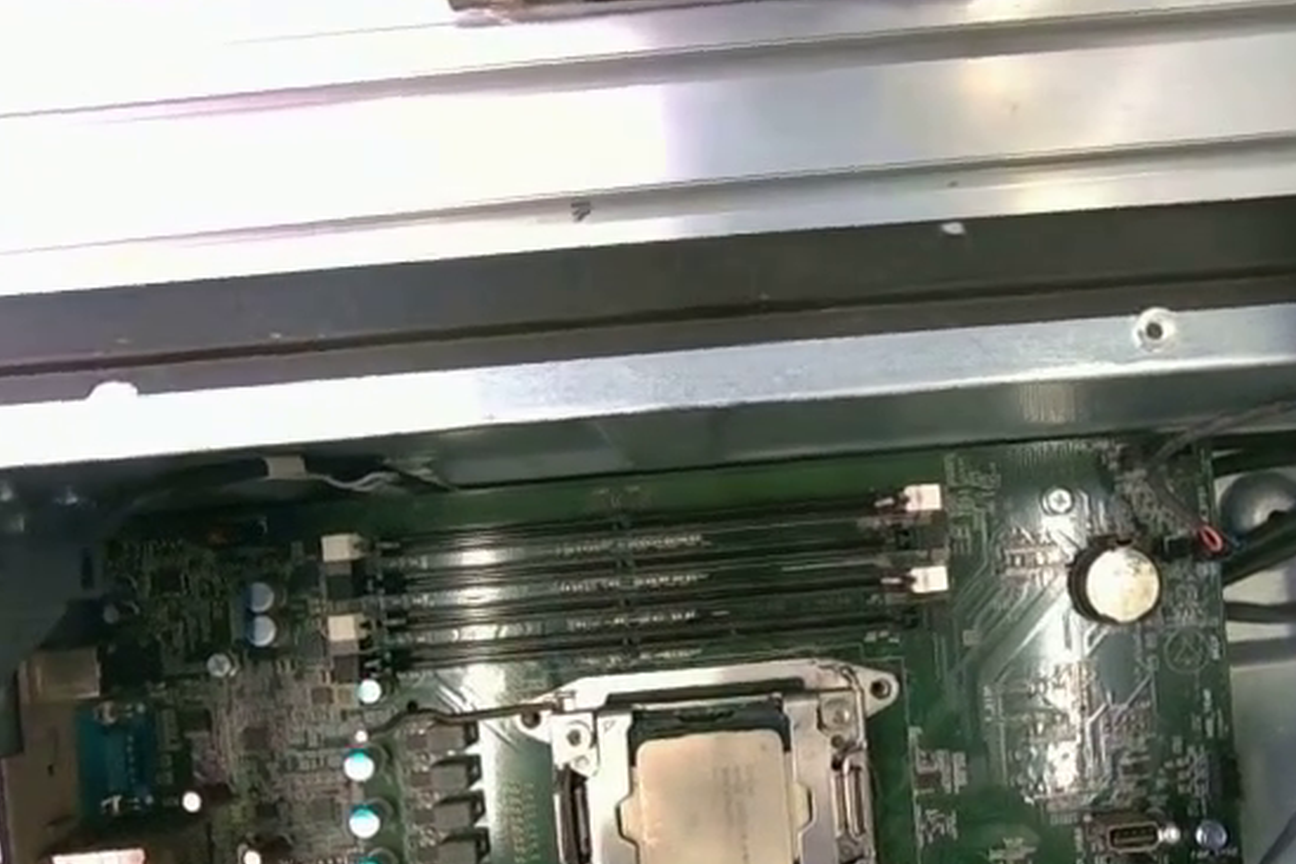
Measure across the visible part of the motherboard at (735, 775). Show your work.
True span: about 30.9 cm
Opposite edges: (78, 821), (1230, 741)
Span in pixels = sqrt((1230 - 78)^2 + (821 - 741)^2) = 1155 px
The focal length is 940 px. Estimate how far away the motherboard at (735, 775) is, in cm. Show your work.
Depth = focal length * true span / span in pixels = 940 * 30.9 / 1155 = 25.1 cm
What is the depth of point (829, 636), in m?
0.255
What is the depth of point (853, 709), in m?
0.250
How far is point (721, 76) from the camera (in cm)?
27.8
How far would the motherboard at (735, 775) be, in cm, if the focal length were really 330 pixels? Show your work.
Depth = focal length * true span / span in pixels = 330 * 30.9 / 1155 = 8.8 cm
